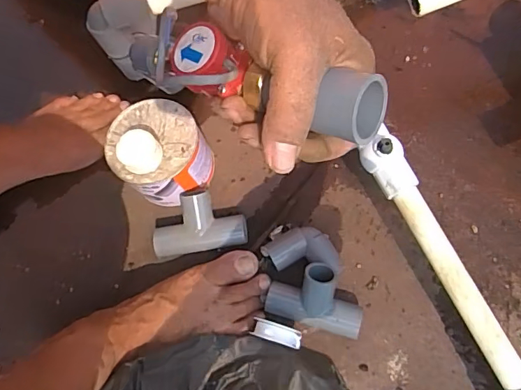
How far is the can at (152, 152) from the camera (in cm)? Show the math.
Endpoints: (104, 152), (213, 152)
True span ≈ 12.4 cm
Span in pixels = 213 − 104 = 109 px
Focal length ≈ 460 px
Depth = focal length × true span ÷ span in pixels = 460 × 12.4 ÷ 109 = 52.3 cm
